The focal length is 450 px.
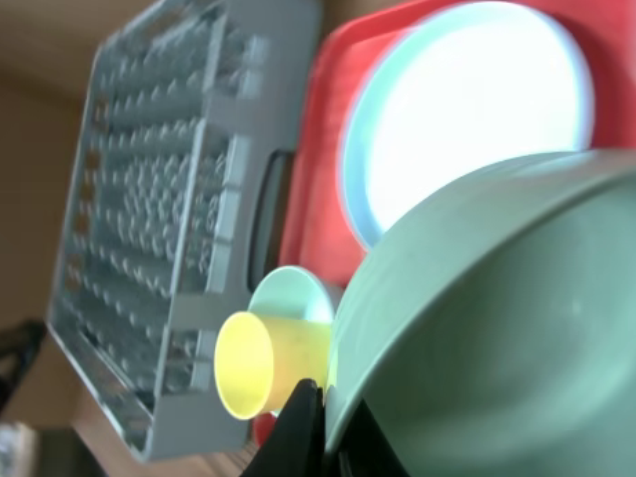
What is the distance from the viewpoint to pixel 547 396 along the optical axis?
140mm

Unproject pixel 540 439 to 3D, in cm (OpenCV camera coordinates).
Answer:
(7.0, 6.3, 13.9)

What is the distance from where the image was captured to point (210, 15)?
51.5cm

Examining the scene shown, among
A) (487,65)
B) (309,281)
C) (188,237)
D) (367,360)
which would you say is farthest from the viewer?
(188,237)

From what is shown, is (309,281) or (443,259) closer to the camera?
(443,259)

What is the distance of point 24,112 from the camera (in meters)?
0.818

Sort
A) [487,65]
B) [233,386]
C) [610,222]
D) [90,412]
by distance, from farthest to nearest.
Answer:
[90,412]
[233,386]
[487,65]
[610,222]

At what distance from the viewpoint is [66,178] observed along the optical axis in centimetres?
86.9

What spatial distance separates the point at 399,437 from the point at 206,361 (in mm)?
324

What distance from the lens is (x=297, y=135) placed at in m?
0.459

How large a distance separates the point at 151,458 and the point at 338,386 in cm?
40.6

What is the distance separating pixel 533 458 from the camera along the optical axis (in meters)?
0.137

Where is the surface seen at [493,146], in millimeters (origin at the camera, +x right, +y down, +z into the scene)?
(113, -59, 285)

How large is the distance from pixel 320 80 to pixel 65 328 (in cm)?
61.1

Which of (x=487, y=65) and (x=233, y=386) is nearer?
(x=487, y=65)

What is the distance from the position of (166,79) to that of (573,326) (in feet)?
2.046

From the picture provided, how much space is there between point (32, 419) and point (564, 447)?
1.033m

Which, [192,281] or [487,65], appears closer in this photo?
[487,65]

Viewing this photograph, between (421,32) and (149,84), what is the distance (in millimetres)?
480

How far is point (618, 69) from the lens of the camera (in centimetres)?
23.8

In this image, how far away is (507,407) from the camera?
142 millimetres

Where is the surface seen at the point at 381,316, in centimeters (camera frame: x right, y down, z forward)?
(1.2, 1.4, 8.3)

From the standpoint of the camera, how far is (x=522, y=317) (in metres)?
0.139
